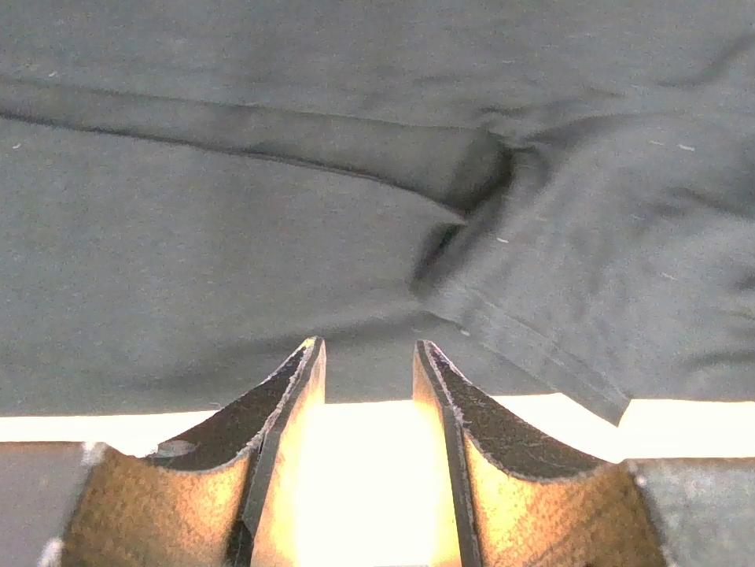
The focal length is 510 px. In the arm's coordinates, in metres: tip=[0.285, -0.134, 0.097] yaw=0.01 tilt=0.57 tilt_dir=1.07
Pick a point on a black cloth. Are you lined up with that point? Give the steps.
Black cloth: pixel (187, 182)
Going straight down, the gripper lands at: (310, 257)
Offset right in the picture: about -0.049 m
Offset up in the picture: about 0.035 m
Picture right, in the arm's axes = (cos(yaw), sin(yaw)) = (cos(0.01), sin(0.01)) = (1.000, 0.010)
Picture up, in the arm's axes = (-sin(yaw), cos(yaw)) = (-0.010, 1.000)
Move = offset right * picture right + offset up * picture up = -0.049 * (1.000, 0.010) + 0.035 * (-0.010, 1.000) = (-0.049, 0.035) m
Target = tip + move = (0.285, -0.134) + (-0.049, 0.035) = (0.236, -0.099) m
Distance to move = sqrt((-0.049)^2 + 0.035^2) = 0.060 m
Lined up (within 0.02 m)? 0.060 >= 0.02, so no
